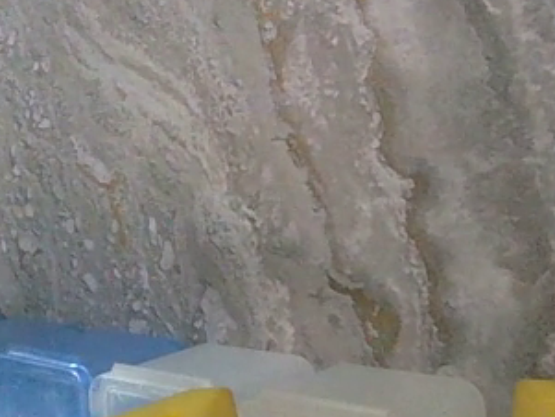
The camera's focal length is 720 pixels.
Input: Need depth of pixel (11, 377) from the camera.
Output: 12.1 centimetres
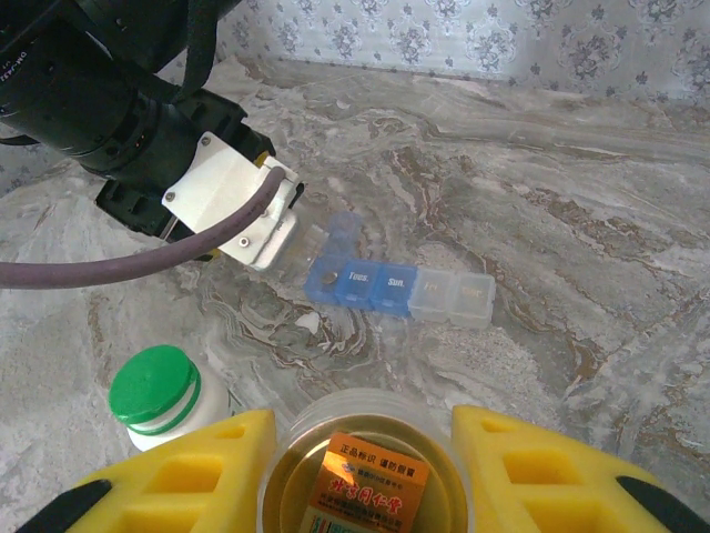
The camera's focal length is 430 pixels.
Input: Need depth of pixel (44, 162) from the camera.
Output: 66.8 centimetres
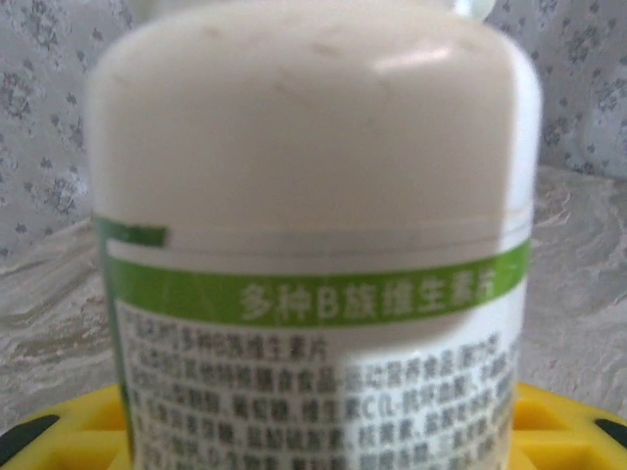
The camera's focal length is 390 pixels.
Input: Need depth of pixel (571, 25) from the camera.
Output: 54.7 centimetres
